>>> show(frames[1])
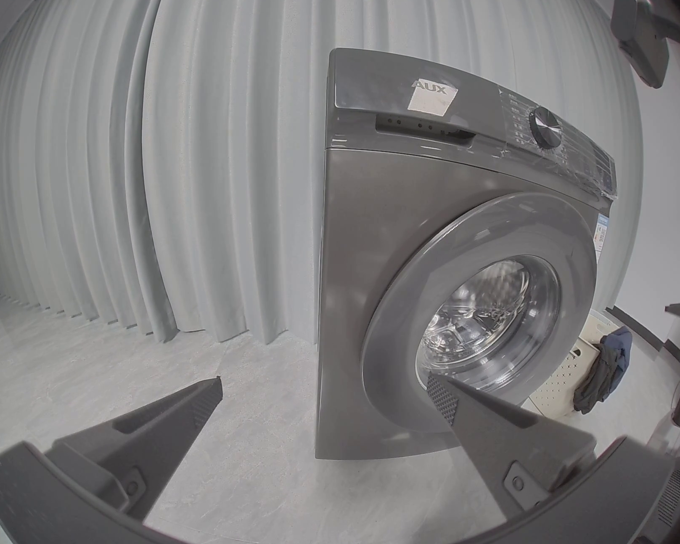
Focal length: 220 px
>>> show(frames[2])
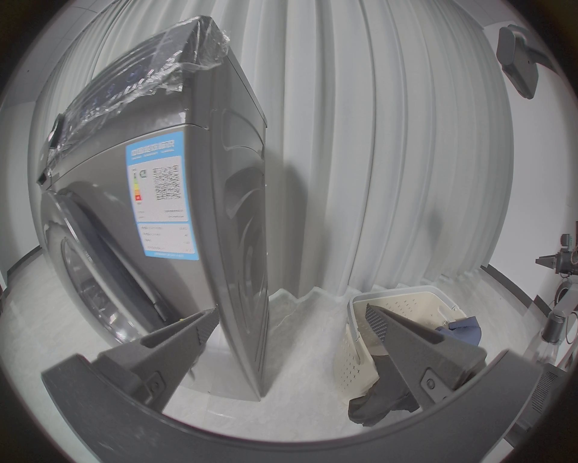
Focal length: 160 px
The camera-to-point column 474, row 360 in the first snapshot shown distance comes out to 0.449 meters.
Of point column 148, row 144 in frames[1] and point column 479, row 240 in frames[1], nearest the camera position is point column 479, row 240 in frames[1].
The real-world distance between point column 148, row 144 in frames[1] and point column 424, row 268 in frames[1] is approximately 0.973 meters.
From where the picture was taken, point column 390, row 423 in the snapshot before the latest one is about 0.413 meters away.
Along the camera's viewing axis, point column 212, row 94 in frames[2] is 0.102 meters out.
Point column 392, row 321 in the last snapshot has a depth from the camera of 0.069 meters.
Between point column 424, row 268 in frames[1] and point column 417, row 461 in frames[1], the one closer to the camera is point column 424, row 268 in frames[1].
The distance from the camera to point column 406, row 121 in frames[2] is 0.505 meters.
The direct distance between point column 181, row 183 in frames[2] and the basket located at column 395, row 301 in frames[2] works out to 0.618 meters.
